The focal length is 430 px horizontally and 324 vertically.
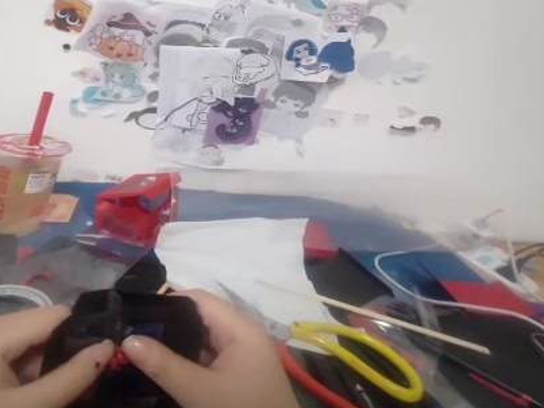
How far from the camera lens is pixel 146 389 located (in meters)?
0.281

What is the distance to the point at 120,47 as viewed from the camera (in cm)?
53.6

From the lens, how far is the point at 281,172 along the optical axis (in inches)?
29.65

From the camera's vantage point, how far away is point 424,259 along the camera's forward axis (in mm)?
679

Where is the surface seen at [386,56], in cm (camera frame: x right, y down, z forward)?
(18.4, -30.2, 66.2)

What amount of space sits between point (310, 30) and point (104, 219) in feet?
1.483

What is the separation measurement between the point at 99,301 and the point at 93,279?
0.657 feet

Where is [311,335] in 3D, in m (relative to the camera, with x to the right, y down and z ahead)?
(0.028, 0.138, 0.446)

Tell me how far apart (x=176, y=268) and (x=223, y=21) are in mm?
427

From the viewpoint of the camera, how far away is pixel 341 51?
0.620 meters

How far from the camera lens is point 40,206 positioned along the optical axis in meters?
0.483

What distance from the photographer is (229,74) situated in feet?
1.976

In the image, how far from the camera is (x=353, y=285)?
0.530 metres

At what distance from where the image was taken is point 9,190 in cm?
44.5

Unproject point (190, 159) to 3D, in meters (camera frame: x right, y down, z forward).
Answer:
(-0.129, -0.091, 0.690)

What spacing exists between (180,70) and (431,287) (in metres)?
0.475
